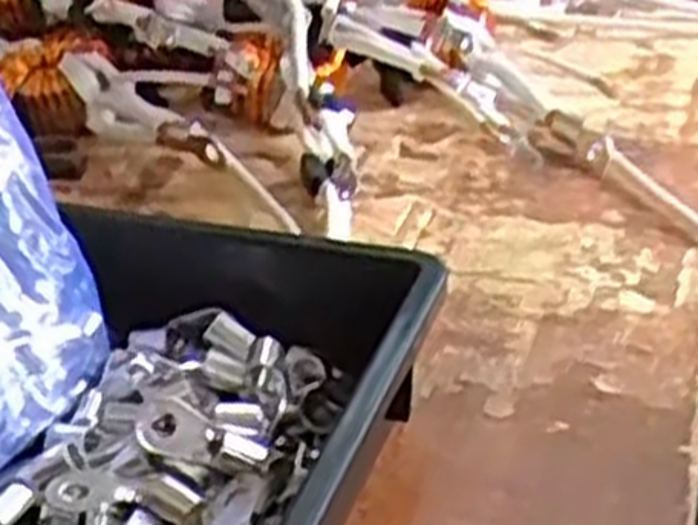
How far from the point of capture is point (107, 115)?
0.730 meters

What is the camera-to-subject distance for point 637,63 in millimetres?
853

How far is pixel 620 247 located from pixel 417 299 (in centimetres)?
19.0

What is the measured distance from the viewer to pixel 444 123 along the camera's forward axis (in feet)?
2.477

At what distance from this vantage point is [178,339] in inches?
21.05

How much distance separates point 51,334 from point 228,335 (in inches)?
2.89

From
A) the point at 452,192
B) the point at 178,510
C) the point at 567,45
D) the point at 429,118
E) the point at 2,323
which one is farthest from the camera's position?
the point at 567,45

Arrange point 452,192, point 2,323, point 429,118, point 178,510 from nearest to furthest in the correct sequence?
point 178,510 → point 2,323 → point 452,192 → point 429,118

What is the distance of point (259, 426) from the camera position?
459 mm

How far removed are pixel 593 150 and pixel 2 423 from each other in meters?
0.400

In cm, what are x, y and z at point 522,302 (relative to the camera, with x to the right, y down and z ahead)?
(8.3, 1.9, 58.6)

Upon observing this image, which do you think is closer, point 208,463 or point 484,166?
point 208,463

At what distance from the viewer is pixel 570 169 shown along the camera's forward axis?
715 millimetres

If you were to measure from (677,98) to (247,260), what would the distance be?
375mm

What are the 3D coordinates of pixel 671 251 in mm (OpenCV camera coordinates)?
(161, -5, 625)

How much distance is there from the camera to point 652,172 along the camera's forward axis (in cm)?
69.8

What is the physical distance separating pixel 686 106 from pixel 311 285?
13.83 inches

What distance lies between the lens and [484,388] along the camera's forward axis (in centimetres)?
53.2

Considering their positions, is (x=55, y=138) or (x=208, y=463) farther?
(x=55, y=138)

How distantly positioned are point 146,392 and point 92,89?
0.317 m

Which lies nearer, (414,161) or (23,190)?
(23,190)

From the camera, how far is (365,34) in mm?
716

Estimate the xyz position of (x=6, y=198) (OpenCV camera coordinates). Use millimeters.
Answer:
(-137, -26, 484)
